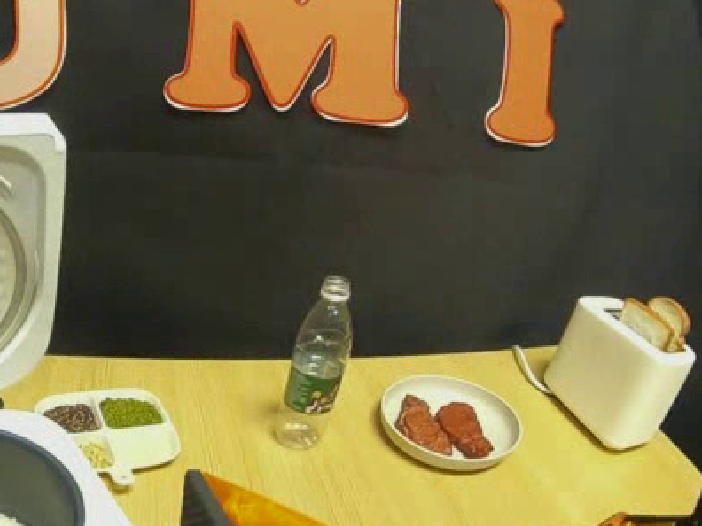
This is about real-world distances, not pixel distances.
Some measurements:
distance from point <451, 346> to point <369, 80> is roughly 0.546 m
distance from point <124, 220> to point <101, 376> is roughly 0.262 m
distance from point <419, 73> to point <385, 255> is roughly 0.326 m
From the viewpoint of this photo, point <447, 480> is 0.645 m away.
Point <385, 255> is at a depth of 0.938 m.
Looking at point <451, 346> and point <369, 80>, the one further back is point <451, 346>.
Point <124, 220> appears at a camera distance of 0.774 m.
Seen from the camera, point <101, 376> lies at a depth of 0.710 m.
